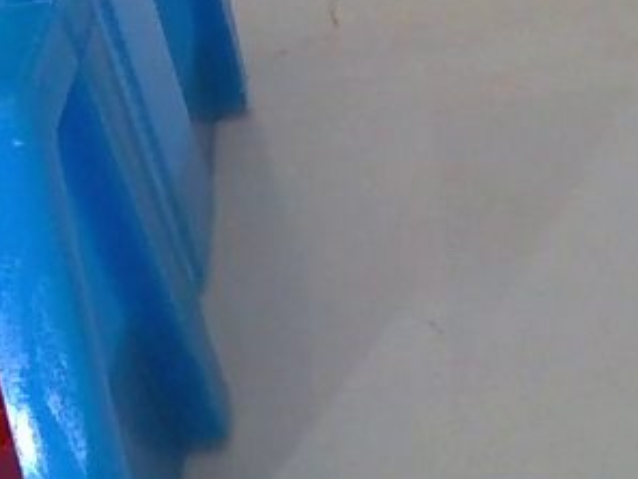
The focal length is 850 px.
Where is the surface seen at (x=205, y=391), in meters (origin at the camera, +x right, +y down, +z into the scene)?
(-0.025, 0.034, 0.188)

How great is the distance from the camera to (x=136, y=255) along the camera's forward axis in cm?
15.8

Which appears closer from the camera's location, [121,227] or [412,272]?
[121,227]

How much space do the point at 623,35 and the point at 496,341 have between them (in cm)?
14.9

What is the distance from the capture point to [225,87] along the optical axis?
11.72 inches

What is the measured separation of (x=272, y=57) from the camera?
327mm

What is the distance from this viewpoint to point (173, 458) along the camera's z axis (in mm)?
193

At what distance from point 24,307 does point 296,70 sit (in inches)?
8.57

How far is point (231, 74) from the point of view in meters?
0.295

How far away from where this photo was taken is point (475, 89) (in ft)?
0.958

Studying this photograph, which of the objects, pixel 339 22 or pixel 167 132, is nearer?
pixel 167 132

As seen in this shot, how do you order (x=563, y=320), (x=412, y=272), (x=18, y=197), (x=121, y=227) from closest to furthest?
(x=18, y=197), (x=121, y=227), (x=563, y=320), (x=412, y=272)

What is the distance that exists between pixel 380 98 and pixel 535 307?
10.9 cm

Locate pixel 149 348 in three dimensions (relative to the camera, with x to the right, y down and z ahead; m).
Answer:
(-0.034, 0.022, 0.174)

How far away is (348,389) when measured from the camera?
0.207 meters

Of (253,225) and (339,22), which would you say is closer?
(253,225)

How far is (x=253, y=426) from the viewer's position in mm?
203

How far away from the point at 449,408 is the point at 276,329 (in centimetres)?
5.3

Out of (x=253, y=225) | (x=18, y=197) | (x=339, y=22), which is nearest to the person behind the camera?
(x=18, y=197)

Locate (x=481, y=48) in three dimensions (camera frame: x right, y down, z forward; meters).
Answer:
(0.059, -0.068, 0.309)

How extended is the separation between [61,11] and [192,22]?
153 mm

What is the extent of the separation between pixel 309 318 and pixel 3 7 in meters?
0.120

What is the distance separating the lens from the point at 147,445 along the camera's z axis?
0.175m
